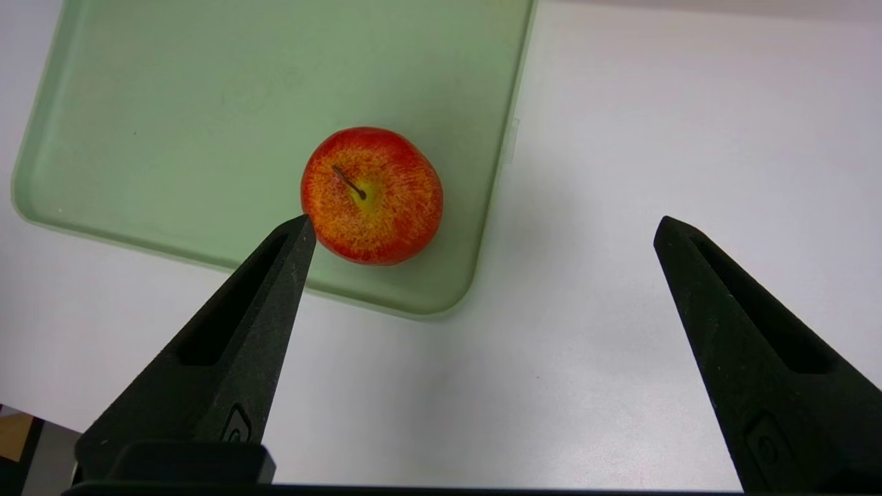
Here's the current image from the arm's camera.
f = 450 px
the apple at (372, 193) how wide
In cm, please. 7.6 centimetres
